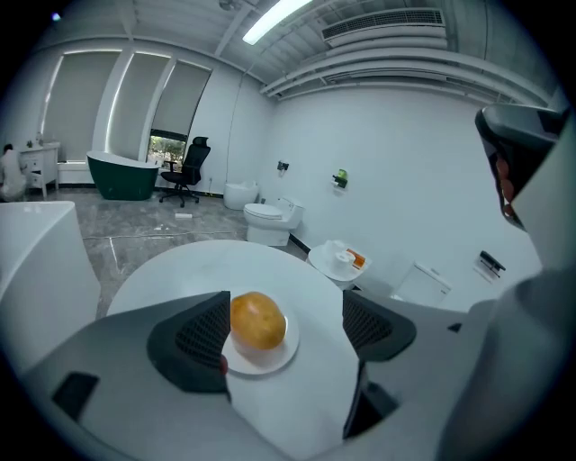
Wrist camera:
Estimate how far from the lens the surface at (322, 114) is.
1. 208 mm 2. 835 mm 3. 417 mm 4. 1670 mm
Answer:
4
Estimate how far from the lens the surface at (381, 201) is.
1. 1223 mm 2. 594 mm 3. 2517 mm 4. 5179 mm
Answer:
1
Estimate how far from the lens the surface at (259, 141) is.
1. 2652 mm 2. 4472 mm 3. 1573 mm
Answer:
1
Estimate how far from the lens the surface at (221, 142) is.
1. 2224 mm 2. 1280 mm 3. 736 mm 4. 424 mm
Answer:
1
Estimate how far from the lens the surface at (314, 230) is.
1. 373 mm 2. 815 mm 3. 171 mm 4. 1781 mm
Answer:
4
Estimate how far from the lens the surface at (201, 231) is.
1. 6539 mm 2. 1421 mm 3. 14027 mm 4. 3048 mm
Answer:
2
